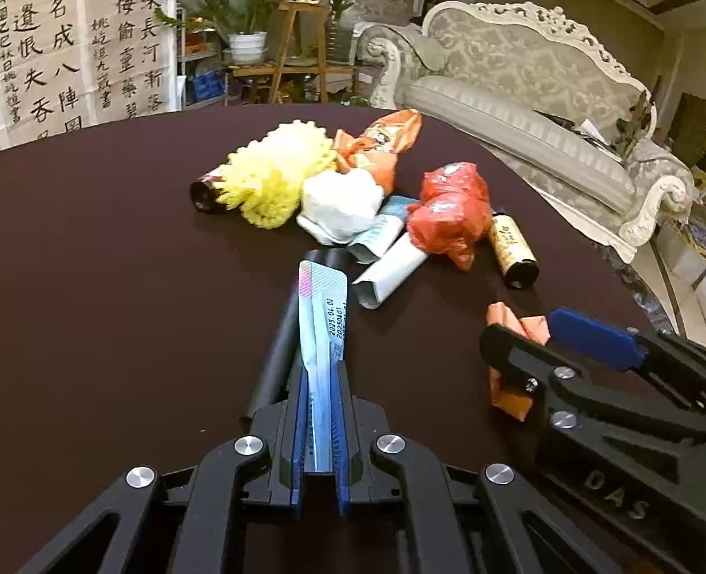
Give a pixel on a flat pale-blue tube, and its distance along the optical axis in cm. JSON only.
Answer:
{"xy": [322, 329], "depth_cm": 12.9}

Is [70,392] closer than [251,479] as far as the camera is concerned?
No

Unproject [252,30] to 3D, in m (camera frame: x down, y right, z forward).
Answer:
(-1.026, -0.370, 1.080)

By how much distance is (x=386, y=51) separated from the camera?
4.775ft

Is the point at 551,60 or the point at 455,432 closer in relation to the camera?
the point at 455,432

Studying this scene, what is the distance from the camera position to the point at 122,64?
73.9cm

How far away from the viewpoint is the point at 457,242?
189 mm

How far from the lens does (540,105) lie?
1.683m

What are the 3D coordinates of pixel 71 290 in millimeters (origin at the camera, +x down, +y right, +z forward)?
(1, -146, 140)

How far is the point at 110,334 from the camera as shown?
13.0 cm

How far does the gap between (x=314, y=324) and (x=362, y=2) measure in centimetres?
355.7

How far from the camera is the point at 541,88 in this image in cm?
163.5

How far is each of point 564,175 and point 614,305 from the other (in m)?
1.476

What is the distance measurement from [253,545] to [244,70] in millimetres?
1410

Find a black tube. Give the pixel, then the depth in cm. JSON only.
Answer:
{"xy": [282, 341], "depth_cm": 14.0}

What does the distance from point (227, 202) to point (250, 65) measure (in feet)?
4.217

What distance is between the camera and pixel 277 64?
3.770ft

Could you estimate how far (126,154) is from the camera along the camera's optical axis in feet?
0.817
